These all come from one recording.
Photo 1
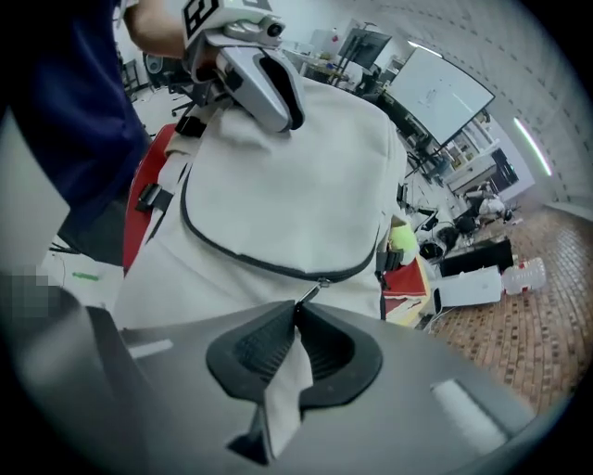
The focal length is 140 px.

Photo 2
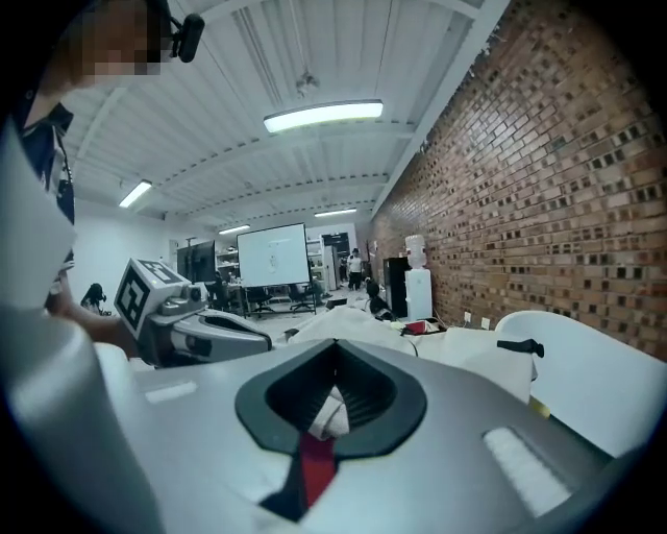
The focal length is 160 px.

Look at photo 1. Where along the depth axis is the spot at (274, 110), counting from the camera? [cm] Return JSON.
{"answer_cm": 10.6}
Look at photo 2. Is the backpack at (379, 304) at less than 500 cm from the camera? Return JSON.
{"answer": true}
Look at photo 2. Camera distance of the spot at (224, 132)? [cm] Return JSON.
{"answer_cm": 141.0}
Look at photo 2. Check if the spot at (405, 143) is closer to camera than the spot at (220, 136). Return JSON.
{"answer": false}
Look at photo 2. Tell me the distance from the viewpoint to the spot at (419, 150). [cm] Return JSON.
{"answer_cm": 166.9}
